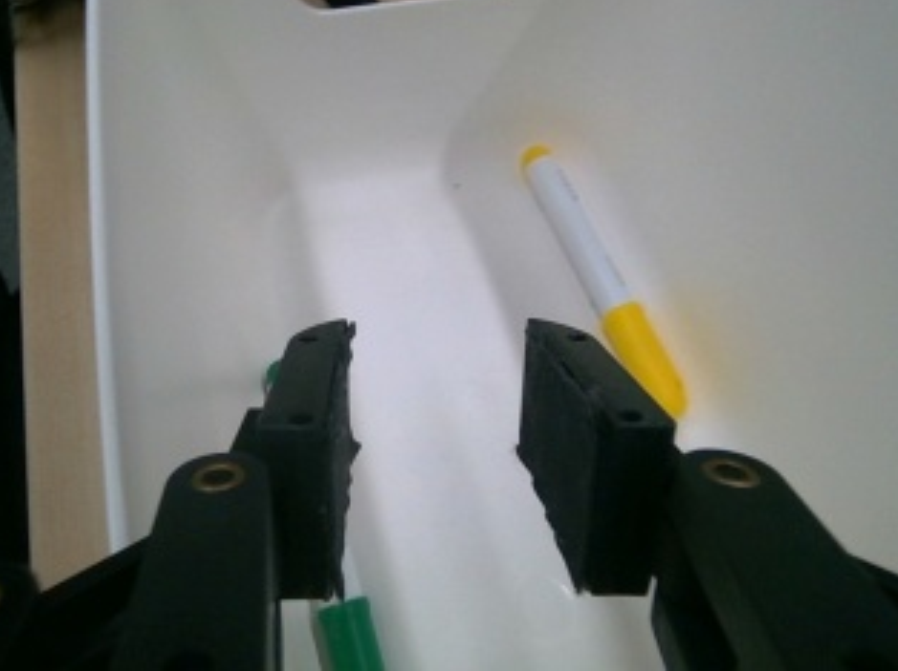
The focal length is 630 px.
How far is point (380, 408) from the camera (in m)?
0.241
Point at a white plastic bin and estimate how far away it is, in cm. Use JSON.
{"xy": [761, 116], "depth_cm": 18.8}
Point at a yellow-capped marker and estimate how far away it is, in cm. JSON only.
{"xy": [629, 334], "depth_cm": 24.1}
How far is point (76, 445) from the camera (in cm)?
23.5
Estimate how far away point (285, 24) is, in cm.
21.4
